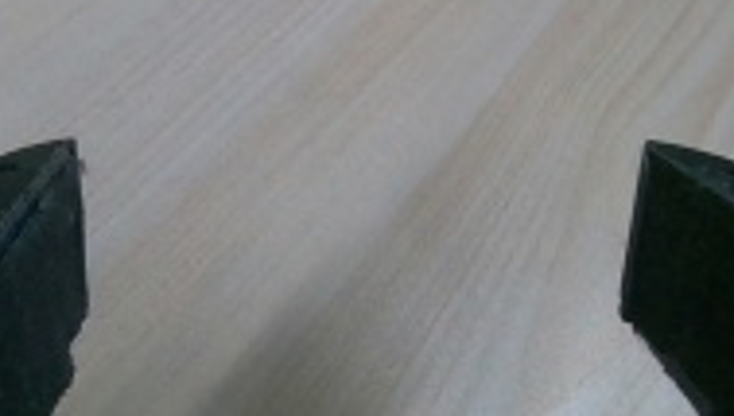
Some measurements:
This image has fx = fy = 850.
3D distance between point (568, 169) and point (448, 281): 4 cm
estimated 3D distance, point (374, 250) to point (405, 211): 1 cm
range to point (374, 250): 15 cm
